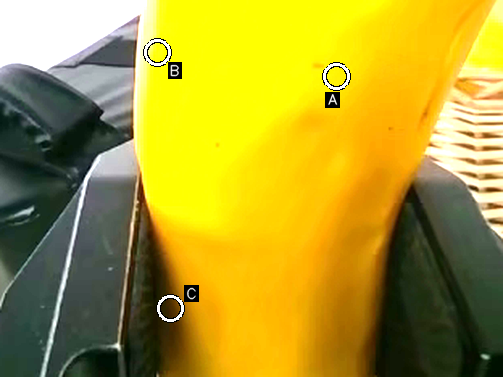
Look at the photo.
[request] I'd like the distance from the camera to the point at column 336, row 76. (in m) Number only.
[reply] 0.06
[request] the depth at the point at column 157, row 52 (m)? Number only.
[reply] 0.06
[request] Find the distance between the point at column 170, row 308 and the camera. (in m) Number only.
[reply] 0.07
